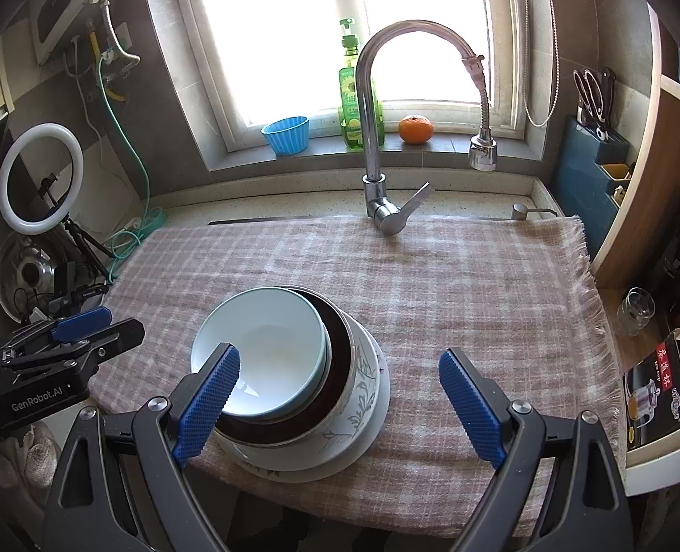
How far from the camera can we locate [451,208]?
497mm

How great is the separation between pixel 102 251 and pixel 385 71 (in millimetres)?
912

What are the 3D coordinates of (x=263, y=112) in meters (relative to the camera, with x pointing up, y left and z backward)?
(0.444, 0.207, -0.636)

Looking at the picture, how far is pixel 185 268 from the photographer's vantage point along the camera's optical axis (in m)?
0.460

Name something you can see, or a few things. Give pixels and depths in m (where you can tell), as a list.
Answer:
- chrome tap [369,124]: 0.341 m
- ring light [39,177]
- blue cup [285,134]: 0.530 m
- wooden shelf [648,214]

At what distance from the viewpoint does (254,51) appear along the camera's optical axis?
0.495m

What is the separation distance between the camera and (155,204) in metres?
0.736

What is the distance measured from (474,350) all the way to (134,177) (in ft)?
3.272

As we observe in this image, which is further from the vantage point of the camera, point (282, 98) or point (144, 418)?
point (282, 98)

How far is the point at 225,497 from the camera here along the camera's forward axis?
0.737 feet

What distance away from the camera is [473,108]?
0.529 metres

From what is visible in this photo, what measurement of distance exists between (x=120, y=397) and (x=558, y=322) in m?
0.649

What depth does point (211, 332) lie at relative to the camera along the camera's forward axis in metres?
0.209

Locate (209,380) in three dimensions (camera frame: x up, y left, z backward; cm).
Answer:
(-3.8, 4.7, -8.6)

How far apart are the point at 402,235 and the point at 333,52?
0.474 metres

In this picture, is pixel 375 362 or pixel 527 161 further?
pixel 527 161

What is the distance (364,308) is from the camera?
34.6 cm

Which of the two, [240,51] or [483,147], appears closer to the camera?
[483,147]
